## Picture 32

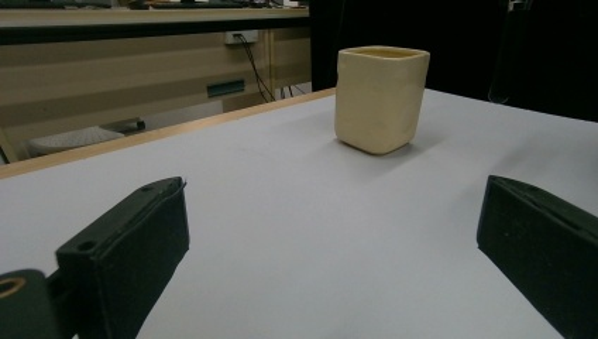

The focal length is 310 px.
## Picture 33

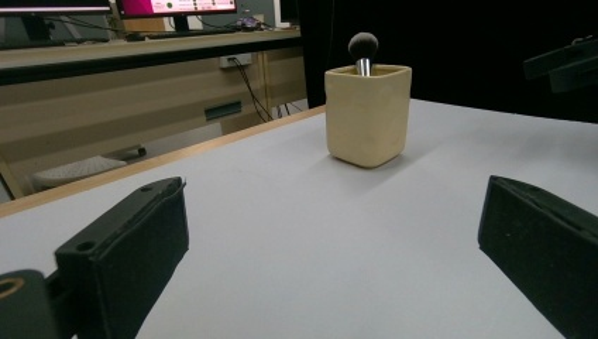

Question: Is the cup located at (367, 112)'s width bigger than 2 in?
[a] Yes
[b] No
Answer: a

